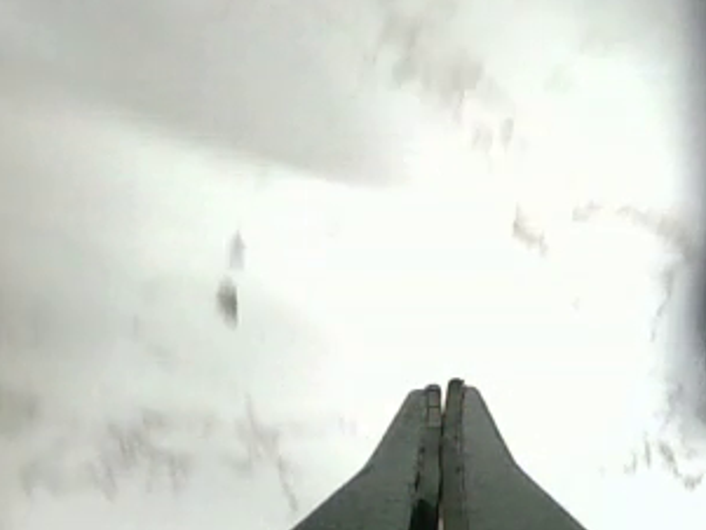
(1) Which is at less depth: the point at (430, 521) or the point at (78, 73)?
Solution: The point at (430, 521) is closer to the camera.
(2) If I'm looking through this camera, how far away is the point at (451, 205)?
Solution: 0.181 metres.
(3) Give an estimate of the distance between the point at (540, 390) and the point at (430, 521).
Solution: roughly 0.132 metres
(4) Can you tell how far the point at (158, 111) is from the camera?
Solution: Looks like 0.173 metres.
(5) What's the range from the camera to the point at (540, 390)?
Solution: Roughly 0.216 metres from the viewpoint.
